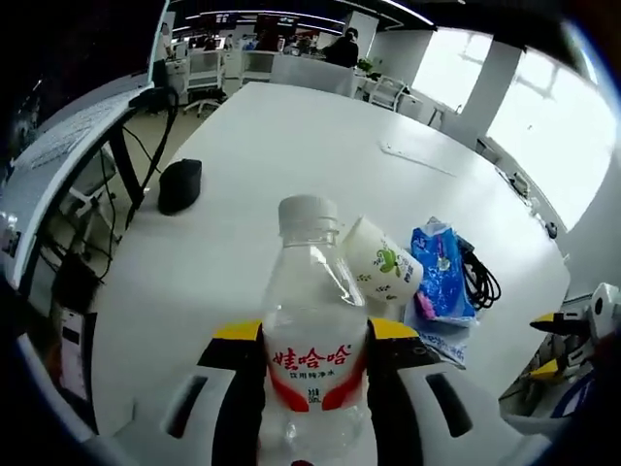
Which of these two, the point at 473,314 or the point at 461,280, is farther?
the point at 461,280

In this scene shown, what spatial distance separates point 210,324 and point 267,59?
99.82 inches

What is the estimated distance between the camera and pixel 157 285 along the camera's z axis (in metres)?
0.155

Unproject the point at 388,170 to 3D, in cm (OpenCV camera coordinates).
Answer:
(15.4, -13.0, 40.6)

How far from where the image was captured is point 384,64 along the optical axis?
13.063ft

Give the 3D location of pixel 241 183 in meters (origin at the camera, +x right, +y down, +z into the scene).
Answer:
(-0.106, -0.067, 0.272)

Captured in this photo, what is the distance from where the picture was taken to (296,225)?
99 mm

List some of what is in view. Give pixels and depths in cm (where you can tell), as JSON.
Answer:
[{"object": "white table", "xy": [281, 147], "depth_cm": 36.4}, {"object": "blue packet", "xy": [440, 277], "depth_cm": 21.2}, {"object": "white paper cup", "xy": [381, 266], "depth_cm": 16.7}, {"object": "coiled black cable", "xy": [481, 282]}, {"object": "thin strip", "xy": [417, 160], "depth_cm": 49.8}, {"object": "clear water bottle", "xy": [310, 277]}]

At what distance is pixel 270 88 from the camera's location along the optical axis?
68.8 centimetres

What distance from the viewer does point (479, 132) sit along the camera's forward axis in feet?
6.550

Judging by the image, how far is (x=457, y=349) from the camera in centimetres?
16.4

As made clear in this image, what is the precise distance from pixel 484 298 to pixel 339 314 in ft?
0.938

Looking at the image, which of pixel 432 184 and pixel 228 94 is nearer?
pixel 432 184

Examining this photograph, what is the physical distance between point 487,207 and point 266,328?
0.691 meters

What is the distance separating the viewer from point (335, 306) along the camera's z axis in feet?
0.279

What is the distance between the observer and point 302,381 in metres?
0.074

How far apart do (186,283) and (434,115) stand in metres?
3.688

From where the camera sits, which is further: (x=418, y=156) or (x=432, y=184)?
(x=418, y=156)
